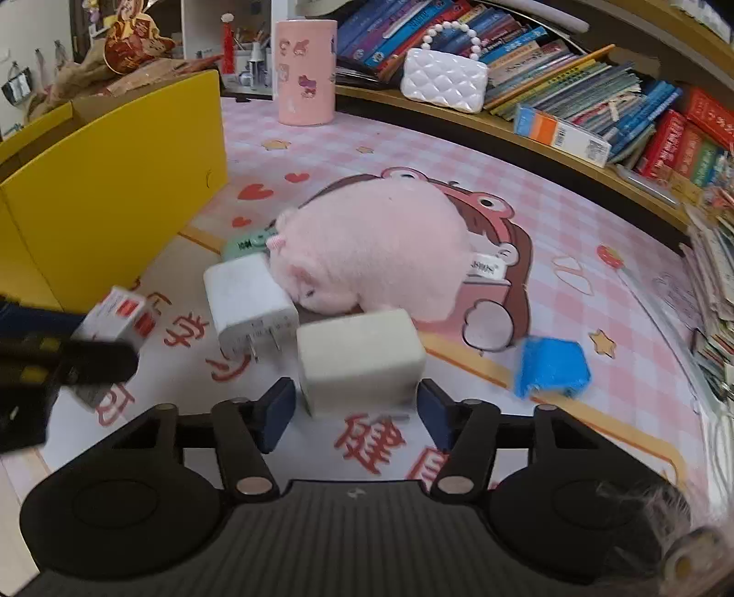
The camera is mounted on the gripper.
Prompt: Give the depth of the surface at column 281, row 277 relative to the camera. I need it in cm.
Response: 18.2 cm

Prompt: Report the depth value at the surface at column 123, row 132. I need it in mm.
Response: 166 mm

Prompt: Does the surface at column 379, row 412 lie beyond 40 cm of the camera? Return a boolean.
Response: False

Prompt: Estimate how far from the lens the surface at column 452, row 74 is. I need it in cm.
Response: 41.4 cm

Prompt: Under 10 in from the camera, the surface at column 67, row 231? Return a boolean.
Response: True

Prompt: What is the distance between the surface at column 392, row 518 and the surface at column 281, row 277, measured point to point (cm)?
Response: 14.9 cm

